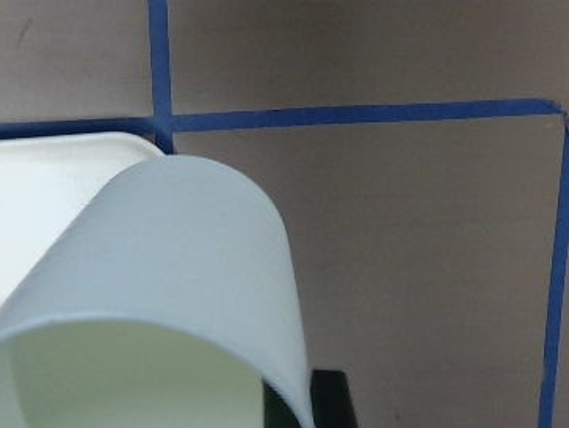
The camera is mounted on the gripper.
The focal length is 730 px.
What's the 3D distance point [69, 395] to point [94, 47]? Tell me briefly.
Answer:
The estimated distance from point [94, 47] to point [69, 395] is 23.7 cm.
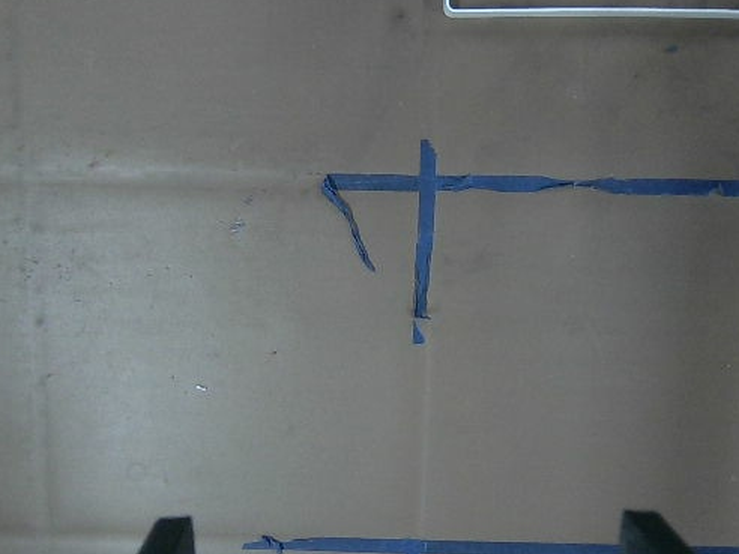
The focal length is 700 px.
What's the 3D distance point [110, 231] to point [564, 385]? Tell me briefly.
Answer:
The estimated distance from point [564, 385] to point [110, 231] is 30.5 cm.
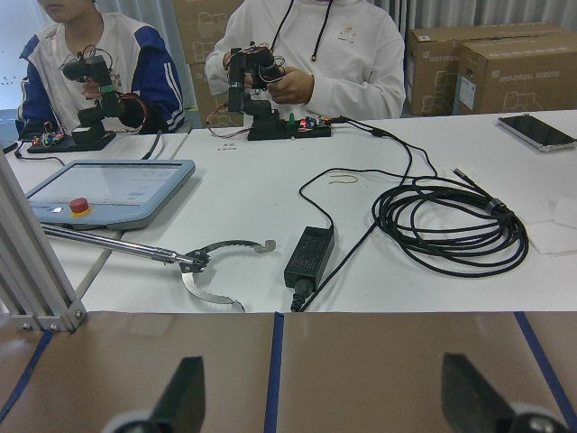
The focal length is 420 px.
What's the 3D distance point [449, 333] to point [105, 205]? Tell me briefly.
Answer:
The estimated distance from point [105, 205] to point [449, 333] is 59.9 cm.
